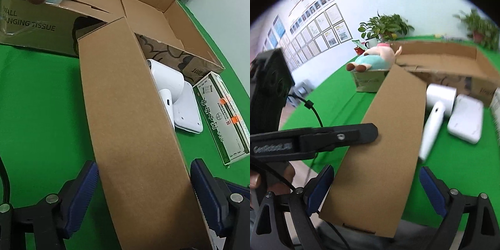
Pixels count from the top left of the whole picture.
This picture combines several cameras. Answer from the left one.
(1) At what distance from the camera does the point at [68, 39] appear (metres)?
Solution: Depth: 0.205 metres.
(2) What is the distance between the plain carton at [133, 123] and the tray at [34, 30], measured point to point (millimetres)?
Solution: I get 174 millimetres.
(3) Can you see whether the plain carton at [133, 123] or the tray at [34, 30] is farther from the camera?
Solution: Looks like the tray.
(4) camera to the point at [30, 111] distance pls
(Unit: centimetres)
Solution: Looks like 17.6 centimetres.
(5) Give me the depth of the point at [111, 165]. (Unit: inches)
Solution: Roughly 5.0 inches.
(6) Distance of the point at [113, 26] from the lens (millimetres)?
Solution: About 171 millimetres from the camera.
